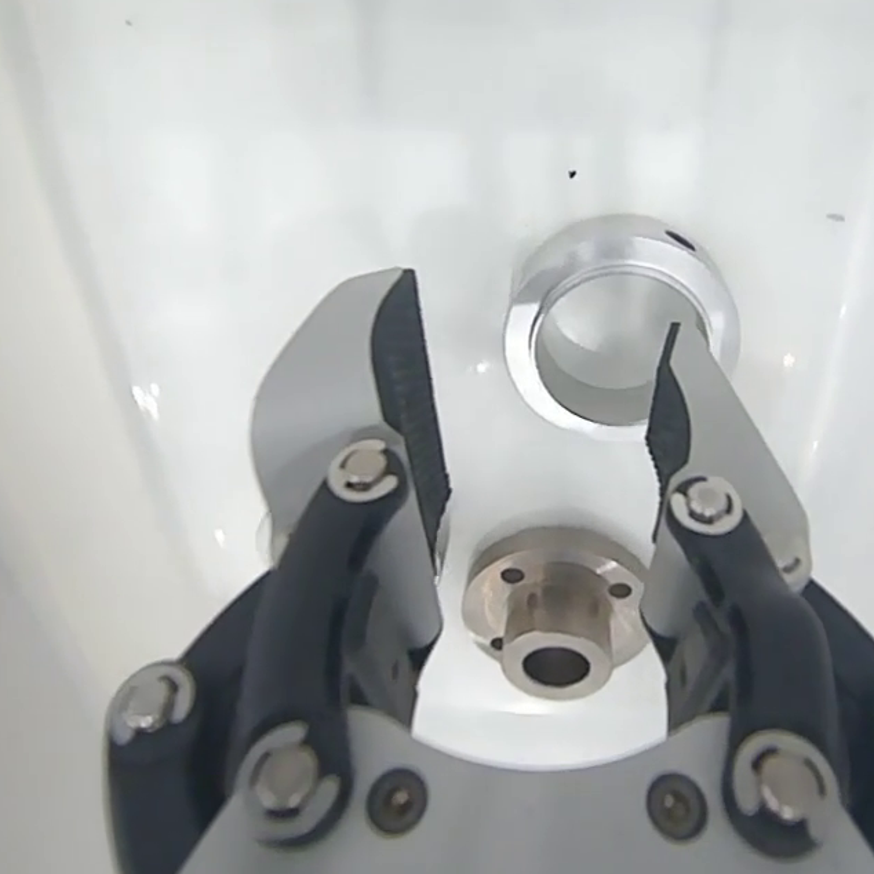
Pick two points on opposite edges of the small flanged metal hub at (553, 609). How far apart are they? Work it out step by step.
True size ≈ 4.8 cm
Opposite edges: (546, 526), (562, 700)
Apparent size = √((562 − 546)² + (700 − 526)²) = 175 px
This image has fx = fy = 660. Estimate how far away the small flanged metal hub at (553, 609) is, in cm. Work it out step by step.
Depth = focal length × true size / apparent size = 660 × 4.8 / 175 = 18.1 cm
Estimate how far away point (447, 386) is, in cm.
16.2
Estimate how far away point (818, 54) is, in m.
0.123
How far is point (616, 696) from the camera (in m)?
0.218
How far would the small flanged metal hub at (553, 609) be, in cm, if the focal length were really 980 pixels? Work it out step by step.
Depth = focal length × true size / apparent size = 980 × 4.8 / 175 = 26.9 cm
